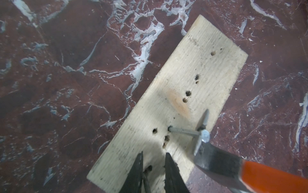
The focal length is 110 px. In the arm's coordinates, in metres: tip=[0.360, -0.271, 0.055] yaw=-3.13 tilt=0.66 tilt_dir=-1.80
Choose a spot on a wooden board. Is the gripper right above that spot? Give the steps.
Wooden board: pixel (191, 80)
Going straight down, the gripper lands at: (152, 154)
Error right in the picture ≈ 0.044 m
Error up in the picture ≈ 0.069 m
Picture right, in the arm's axes = (cos(yaw), sin(yaw)) = (cos(-3.13), sin(-3.13)) = (-1.000, -0.012)
Picture up, in the arm's axes = (-sin(yaw), cos(yaw)) = (0.012, -1.000)
Move = error right × picture right + error up × picture up = 0.044 × (-1.000, -0.012) + 0.069 × (0.012, -1.000) = (-0.043, -0.070) m
New position = tip + move = (0.360, -0.271) + (-0.043, -0.070) = (0.317, -0.341) m
Distance to move = √((-0.043)² + (-0.070)²) = 0.082 m
Lined up (within 0.02 m)? 0.082 ≥ 0.02, so no
